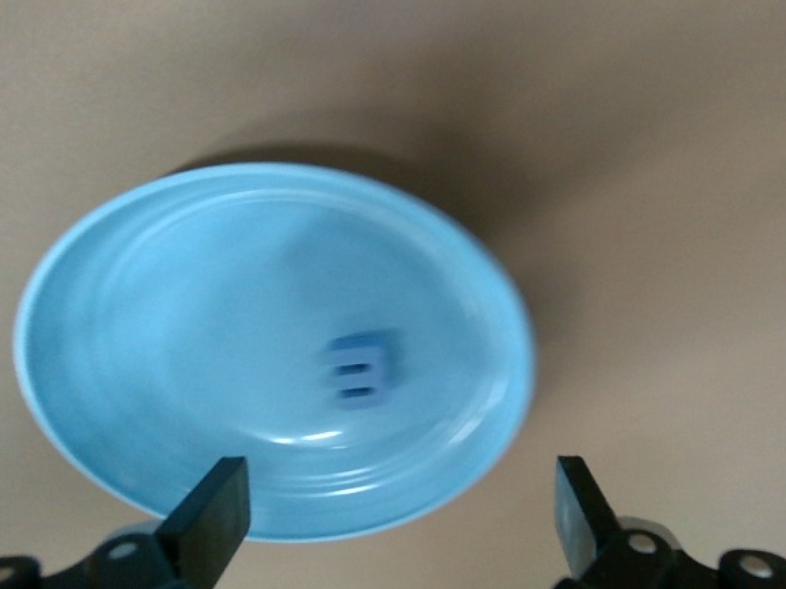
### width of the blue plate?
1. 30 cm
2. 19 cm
2

